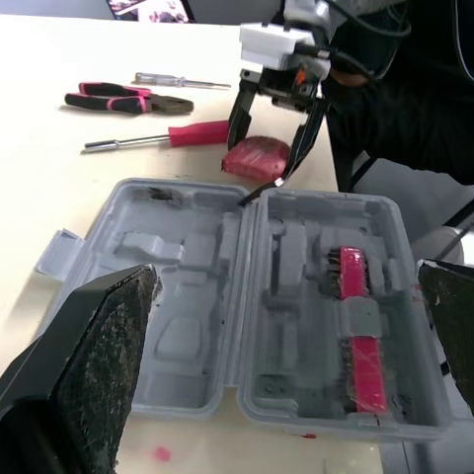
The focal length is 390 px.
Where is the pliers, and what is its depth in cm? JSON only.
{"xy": [98, 96], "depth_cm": 46.2}
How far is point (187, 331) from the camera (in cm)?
24.4
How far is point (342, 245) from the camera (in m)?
0.30
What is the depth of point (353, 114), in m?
0.88
